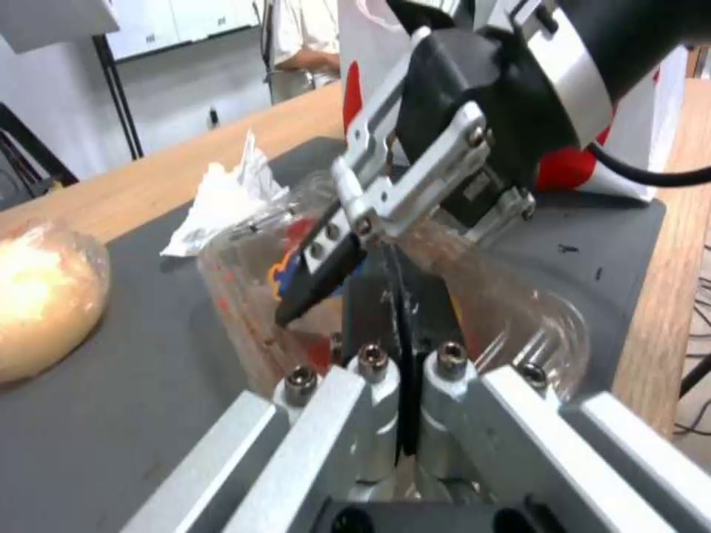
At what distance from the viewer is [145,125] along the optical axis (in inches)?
102.77

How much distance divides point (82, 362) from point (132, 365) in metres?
0.037

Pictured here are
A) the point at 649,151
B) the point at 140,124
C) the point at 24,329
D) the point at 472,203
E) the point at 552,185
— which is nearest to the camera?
the point at 472,203

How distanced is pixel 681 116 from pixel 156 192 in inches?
23.35

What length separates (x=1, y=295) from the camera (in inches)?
7.91

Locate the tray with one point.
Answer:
[244,281]

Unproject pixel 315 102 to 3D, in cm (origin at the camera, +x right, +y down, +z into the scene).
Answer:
(-7.8, -24.3, 70.2)

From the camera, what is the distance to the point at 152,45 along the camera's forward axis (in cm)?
238.7

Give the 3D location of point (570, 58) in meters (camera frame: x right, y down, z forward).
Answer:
(0.071, -0.052, 0.118)

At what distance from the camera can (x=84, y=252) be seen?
0.249m

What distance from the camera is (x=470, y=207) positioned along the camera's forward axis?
0.528 ft

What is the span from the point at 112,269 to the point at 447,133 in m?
0.307

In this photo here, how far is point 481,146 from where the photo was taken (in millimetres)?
124

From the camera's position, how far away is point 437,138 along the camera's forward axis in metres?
0.131

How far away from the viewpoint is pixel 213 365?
206mm

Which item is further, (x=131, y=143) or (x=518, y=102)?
(x=131, y=143)

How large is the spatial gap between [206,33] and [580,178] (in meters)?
2.949

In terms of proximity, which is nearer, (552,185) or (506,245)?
(506,245)
